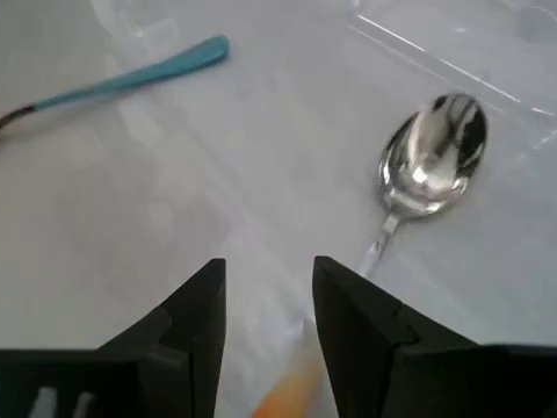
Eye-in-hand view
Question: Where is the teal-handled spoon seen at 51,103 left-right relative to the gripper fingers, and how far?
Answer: Left by 11 cm

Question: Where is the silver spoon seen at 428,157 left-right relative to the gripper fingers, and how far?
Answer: Right by 7 cm

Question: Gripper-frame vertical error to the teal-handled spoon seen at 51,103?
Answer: Up by 4 cm

